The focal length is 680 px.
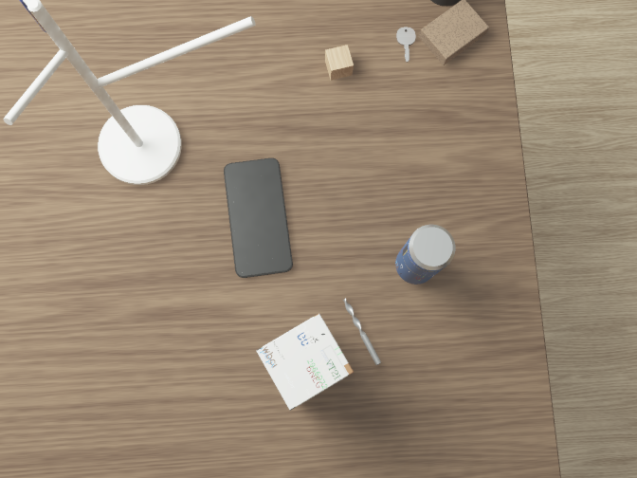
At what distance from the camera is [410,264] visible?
0.790 meters

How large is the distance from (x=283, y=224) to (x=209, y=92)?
0.706 ft

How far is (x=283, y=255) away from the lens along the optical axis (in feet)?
2.923

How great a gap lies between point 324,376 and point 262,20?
53.6 cm

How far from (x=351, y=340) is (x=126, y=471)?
1.058 feet

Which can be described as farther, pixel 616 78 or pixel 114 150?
pixel 616 78

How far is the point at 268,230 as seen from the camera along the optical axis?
2.942ft

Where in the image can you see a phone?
[257, 217]

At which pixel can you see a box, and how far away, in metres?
[453, 31], 0.939 metres

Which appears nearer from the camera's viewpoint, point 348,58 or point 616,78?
point 348,58

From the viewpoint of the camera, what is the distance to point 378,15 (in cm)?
96.6

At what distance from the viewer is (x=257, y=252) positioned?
89.1 cm

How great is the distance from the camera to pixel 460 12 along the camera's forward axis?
3.097 feet

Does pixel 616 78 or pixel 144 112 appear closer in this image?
pixel 144 112

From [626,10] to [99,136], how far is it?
142.7cm

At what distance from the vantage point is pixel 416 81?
948mm

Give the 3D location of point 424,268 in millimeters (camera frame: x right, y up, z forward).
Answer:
(119, -34, 767)

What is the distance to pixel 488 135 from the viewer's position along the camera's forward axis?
0.934 m

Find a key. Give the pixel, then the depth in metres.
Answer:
[406,39], 0.956 metres

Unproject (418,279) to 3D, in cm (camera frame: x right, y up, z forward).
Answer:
(12.4, -5.0, 84.3)
